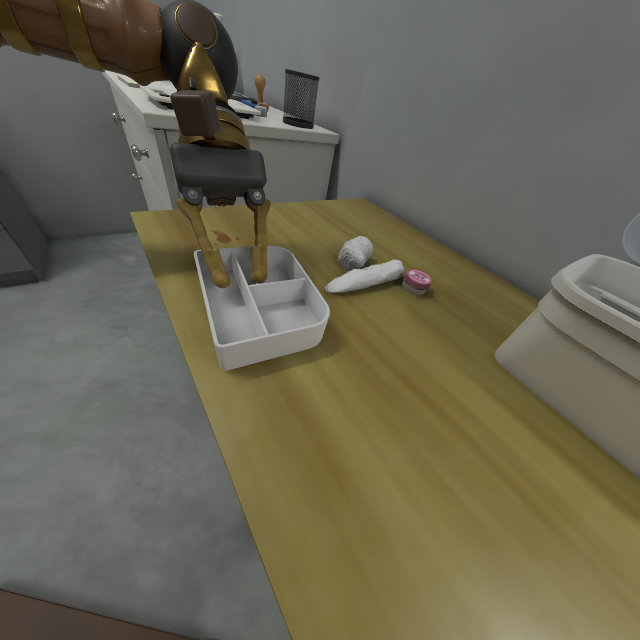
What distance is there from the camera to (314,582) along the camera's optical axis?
13.6 centimetres

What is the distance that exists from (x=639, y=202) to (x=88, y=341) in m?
1.59

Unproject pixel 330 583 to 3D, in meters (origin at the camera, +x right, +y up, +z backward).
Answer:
(0.006, -0.149, -0.137)

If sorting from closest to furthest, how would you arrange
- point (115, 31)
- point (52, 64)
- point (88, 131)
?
1. point (115, 31)
2. point (52, 64)
3. point (88, 131)

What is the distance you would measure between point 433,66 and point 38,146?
6.041 ft

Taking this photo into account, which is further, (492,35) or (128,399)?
(128,399)

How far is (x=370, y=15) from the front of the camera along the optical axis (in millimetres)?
501

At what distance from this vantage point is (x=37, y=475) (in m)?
0.71

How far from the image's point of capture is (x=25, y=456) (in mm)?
733

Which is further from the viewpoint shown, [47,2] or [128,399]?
[128,399]

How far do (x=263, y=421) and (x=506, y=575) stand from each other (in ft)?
0.61

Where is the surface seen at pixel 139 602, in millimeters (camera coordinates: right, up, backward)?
(-431, -675, -579)

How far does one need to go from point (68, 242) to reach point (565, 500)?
2.24m

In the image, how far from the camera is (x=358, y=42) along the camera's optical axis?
21.19 inches

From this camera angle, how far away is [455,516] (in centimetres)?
17.0

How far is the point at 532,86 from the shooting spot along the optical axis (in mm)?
350

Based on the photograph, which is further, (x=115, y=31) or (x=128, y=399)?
(x=128, y=399)

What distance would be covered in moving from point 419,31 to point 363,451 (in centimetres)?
69.1

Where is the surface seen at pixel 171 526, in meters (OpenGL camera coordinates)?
(-0.417, -0.579, -0.680)

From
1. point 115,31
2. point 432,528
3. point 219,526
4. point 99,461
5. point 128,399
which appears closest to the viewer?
point 432,528

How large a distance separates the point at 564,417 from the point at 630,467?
0.05m

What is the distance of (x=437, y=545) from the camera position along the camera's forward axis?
15.7cm

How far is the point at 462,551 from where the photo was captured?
15.7 centimetres
